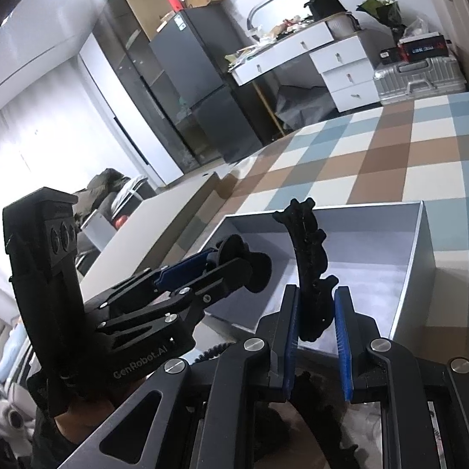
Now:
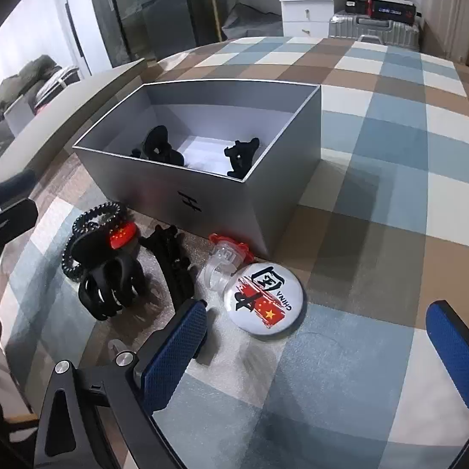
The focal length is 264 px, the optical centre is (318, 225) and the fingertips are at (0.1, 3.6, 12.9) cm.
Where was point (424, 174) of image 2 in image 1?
out of view
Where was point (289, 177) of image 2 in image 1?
[418, 302]
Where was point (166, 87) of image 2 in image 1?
[255, 218]
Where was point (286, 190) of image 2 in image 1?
[417, 317]
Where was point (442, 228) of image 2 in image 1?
out of view
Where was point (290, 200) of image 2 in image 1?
[419, 325]
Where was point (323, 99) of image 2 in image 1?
[418, 186]
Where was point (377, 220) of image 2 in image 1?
out of view
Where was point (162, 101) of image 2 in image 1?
[253, 230]
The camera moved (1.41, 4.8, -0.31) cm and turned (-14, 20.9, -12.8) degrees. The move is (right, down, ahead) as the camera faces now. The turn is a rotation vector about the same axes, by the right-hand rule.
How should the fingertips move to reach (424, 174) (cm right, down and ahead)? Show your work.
In image 1: out of view, so can't triangulate
Depth by eye ≈ 19.8 cm
Right of the camera ≈ 8.6 cm
Down from the camera ≈ -4.1 cm
Offset = (right, down, depth) − fingertips = (8.6, -4.1, 19.8) − (0.1, 3.6, 12.9) = (8.5, -7.7, 6.9) cm
Between the fingers? no
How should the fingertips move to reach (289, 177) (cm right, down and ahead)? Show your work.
In image 1: (418, 302)
Lens distortion: too large to triangulate
Depth by eye ≈ 15.0 cm
Right of the camera = (x − centre x) × depth / focal length = (289 − 318) × 15.0 / 264 = -1.6 cm
Down from the camera = (y − centre y) × depth / focal length = (177 − 225) × 15.0 / 264 = -2.7 cm
Offset = (right, down, depth) − fingertips = (-1.6, -2.7, 15.0) − (0.1, 3.6, 12.9) = (-1.7, -6.3, 2.1) cm
Between the fingers? no
